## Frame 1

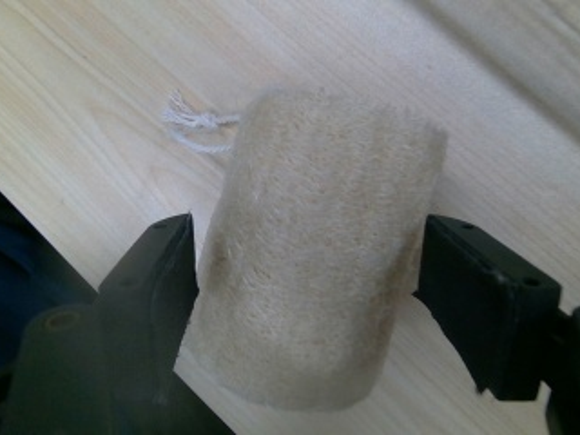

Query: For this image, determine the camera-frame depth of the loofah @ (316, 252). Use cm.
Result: 9.6
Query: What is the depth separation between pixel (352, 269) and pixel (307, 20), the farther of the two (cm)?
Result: 4.9
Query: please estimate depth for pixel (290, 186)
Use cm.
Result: 9.4
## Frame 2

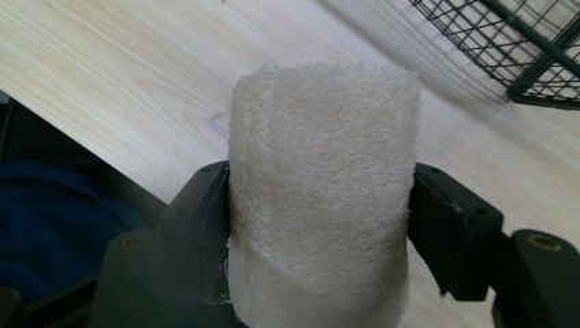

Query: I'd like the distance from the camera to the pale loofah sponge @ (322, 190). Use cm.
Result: 7.4
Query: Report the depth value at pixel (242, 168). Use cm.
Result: 8.0
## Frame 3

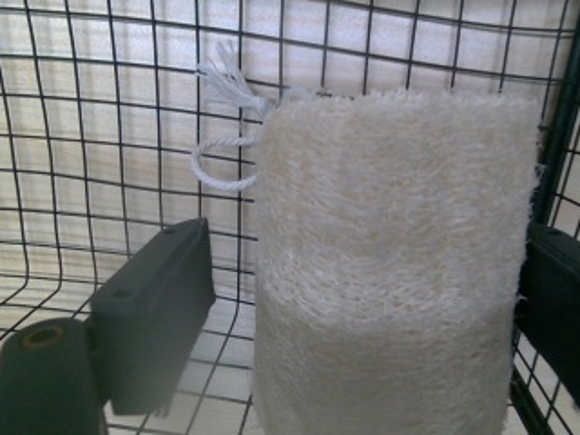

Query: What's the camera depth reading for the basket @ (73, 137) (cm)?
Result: 13.7
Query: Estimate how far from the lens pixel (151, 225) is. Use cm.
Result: 14.2
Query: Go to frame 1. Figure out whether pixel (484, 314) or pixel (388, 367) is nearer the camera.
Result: pixel (484, 314)
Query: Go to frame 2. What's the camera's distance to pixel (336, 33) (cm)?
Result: 18.6
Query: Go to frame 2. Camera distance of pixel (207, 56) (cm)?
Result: 19.9
